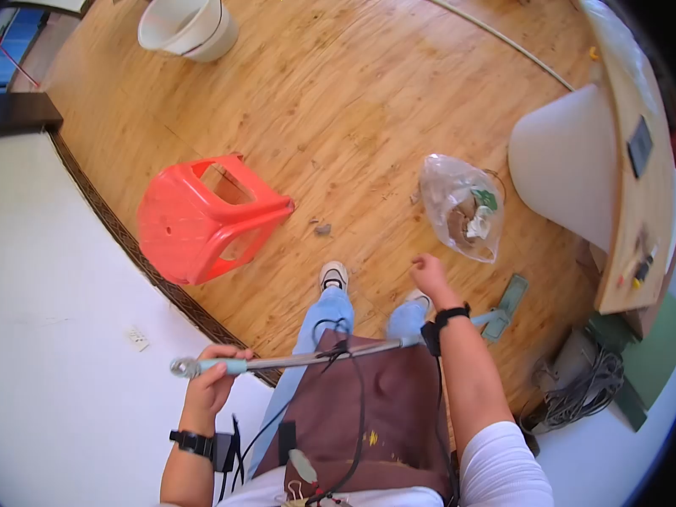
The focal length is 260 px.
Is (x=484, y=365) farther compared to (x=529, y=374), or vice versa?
(x=529, y=374)

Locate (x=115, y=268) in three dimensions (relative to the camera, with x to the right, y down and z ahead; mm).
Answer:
(-954, 64, 814)

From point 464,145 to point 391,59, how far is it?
405mm

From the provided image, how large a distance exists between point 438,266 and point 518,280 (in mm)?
658

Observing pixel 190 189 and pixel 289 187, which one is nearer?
pixel 190 189

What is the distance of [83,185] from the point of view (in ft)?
2.810

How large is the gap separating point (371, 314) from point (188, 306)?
2.650 feet

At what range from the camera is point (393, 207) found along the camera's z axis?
886 mm

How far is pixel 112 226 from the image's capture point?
0.943 metres

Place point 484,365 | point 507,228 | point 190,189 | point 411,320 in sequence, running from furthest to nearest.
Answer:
point 507,228 → point 411,320 → point 190,189 → point 484,365

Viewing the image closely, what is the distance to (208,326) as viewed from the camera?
1039 mm

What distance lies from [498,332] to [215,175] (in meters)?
1.348

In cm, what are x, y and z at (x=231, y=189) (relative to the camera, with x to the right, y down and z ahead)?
(-40.5, -25.0, 91.4)

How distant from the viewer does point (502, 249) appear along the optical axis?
2.895 ft

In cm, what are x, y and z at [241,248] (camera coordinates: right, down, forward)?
(-39.7, -2.1, 101.6)

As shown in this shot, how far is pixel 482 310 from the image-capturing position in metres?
0.970

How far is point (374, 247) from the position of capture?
940 millimetres

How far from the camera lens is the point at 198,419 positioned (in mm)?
286

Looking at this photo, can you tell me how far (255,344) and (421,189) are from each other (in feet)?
3.157

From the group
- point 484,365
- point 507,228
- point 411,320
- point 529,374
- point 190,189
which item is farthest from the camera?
point 529,374

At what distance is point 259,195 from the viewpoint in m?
0.716

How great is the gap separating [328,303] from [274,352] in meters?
0.460

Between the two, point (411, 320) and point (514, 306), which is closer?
point (411, 320)
